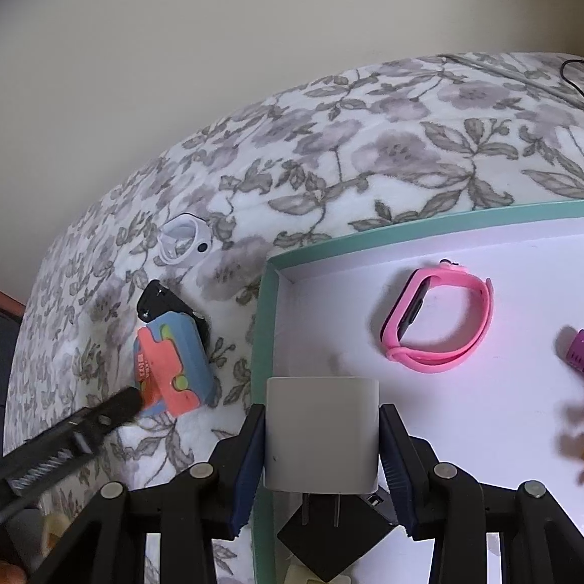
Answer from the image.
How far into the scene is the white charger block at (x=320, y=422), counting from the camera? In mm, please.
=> 104 millimeters.
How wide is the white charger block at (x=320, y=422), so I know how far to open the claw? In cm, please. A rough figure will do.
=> 4 centimeters.
